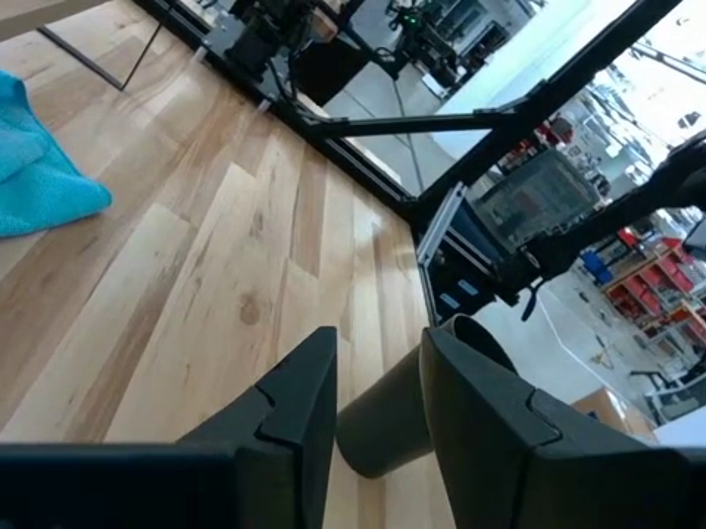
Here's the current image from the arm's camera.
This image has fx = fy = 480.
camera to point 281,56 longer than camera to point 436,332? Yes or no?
yes
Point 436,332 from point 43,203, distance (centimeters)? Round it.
around 29 cm
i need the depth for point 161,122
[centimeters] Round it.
around 48 cm
